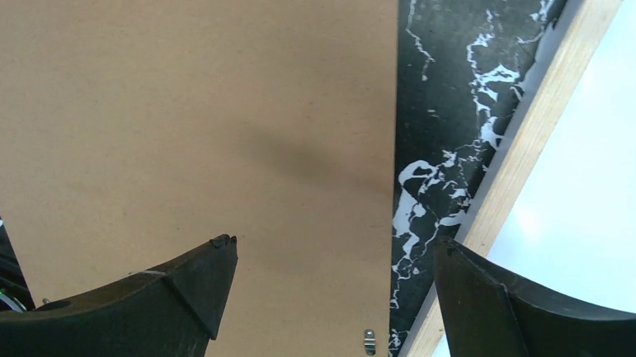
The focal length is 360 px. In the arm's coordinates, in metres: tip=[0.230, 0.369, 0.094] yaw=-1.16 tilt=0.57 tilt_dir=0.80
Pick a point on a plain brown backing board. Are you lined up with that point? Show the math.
Plain brown backing board: pixel (197, 111)
Spot straight below the gripper: (365, 188)
Offset right in the image ≈ -0.105 m
Offset up in the image ≈ 0.045 m
Image right, in the arm's axes = (cos(yaw), sin(yaw)) = (cos(-1.16), sin(-1.16)) = (0.399, -0.917)
Image up, in the arm's axes = (-sin(yaw), cos(yaw)) = (0.917, 0.399)
Move = offset right · image right + offset up · image up = -0.105 · (0.399, -0.917) + 0.045 · (0.917, 0.399) = (-0.001, 0.114) m
Goal = tip + move = (0.230, 0.369) + (-0.001, 0.114) = (0.229, 0.483) m
Distance to move = √((-0.001)² + 0.114²) = 0.114 m
Lined up (within 0.02 m)? 0.114 ≥ 0.02, so no
